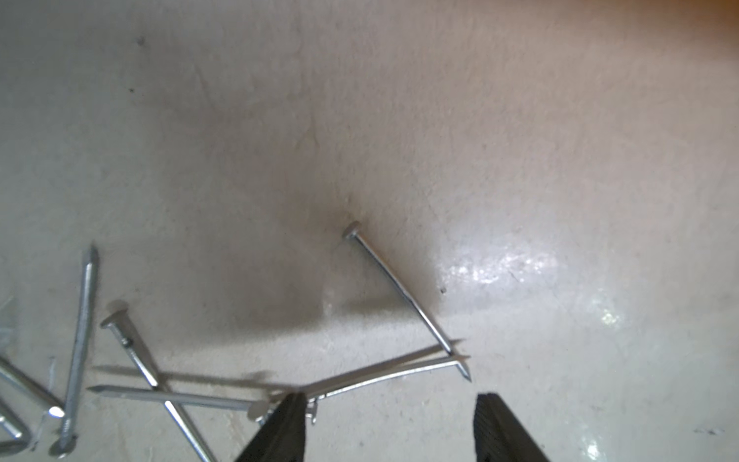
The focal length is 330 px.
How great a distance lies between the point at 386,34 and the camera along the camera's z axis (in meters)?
0.09

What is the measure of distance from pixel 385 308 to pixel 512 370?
0.187 feet

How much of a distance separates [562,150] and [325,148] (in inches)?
2.91

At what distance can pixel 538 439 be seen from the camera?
5.43 inches

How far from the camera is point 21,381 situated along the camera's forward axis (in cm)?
12.1

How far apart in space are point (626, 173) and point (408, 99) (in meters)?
0.08

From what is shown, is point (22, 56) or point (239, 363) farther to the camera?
point (239, 363)

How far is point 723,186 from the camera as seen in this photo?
0.10 meters

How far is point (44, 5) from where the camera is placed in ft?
0.29

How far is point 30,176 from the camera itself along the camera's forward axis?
0.10m

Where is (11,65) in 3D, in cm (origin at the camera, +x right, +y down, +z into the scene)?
(-9.1, -4.0, 9.2)

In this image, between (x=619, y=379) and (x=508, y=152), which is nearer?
(x=508, y=152)

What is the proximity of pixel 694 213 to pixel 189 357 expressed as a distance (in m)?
0.18

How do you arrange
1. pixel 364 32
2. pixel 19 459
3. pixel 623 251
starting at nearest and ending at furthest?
1. pixel 364 32
2. pixel 623 251
3. pixel 19 459

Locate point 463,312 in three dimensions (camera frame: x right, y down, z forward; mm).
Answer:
(34, 27, 117)

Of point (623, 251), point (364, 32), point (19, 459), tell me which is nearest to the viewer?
point (364, 32)

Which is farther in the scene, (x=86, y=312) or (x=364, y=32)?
(x=86, y=312)

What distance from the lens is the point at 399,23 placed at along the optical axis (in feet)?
0.29

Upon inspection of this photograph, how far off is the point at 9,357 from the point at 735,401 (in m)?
0.28

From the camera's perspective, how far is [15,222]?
0.10 meters

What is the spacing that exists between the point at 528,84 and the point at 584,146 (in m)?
0.03

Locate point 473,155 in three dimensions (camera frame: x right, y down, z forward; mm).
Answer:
(33, -22, 100)

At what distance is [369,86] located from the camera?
9.4 cm
